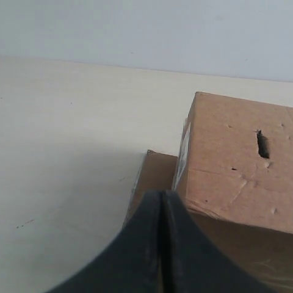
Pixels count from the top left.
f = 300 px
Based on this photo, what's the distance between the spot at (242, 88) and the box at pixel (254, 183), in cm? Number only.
43.9
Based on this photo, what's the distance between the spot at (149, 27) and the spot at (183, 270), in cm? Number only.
61.0
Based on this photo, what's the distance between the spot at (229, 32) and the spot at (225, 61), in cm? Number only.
6.3
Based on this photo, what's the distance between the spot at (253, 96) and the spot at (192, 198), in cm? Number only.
45.4
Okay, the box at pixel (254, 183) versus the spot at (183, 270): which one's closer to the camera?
spot at (183, 270)
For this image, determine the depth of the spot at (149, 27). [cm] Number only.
61.3
